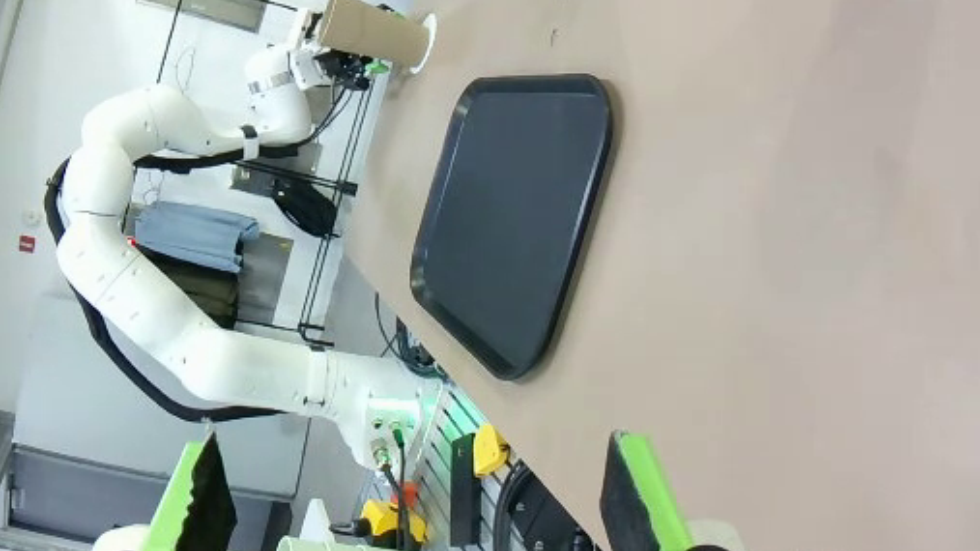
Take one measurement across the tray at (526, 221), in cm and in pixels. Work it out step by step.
Physical size ~ 26.5 cm
Edge pixels: (470, 352), (550, 75)
Size in the image = sqrt((550 - 470)**2 + (352 - 75)**2) = 288 px
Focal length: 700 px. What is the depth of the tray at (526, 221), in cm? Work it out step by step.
Depth = focal length * physical size / size in the image = 700 * 26.5 / 288 = 64.4 cm
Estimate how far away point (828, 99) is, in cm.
32.5
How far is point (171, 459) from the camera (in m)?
4.363
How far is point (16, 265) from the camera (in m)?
4.098
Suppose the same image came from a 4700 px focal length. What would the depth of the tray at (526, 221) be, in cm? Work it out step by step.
Depth = focal length * physical size / size in the image = 4700 * 26.5 / 288 = 432.5 cm
